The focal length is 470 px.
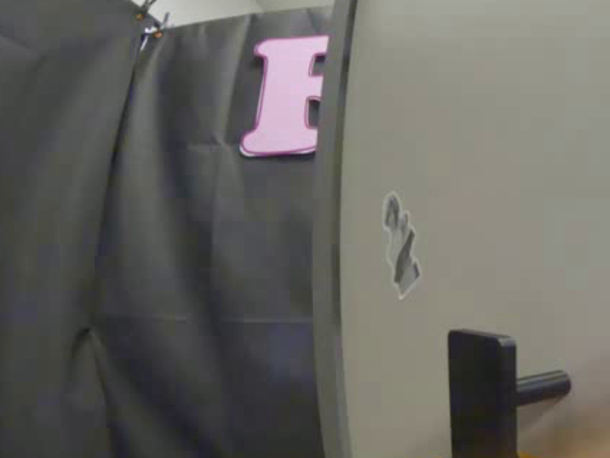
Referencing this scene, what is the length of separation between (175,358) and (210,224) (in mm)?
103

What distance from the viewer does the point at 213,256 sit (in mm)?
297

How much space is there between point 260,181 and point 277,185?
12mm

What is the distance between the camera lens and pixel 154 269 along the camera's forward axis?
30.5cm

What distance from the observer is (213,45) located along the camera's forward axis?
1.057 feet

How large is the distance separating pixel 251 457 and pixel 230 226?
17.4 cm

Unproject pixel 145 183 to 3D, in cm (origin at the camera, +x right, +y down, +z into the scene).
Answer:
(-11.6, -3.6, 31.5)

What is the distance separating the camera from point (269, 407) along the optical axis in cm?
27.9

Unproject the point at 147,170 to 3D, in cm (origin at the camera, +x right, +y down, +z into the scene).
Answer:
(-11.6, -4.6, 31.6)

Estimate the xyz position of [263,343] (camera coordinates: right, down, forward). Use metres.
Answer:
(-0.030, 0.080, 0.283)

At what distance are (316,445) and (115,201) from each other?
232mm

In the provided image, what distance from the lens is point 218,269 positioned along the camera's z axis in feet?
0.967

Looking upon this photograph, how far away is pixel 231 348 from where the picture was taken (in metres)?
0.288

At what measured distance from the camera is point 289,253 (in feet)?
0.943

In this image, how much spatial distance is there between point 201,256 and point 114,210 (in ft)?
0.274

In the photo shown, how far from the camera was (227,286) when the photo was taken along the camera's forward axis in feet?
0.959

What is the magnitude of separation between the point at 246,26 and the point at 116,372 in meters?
0.295

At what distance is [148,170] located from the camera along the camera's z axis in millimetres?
316
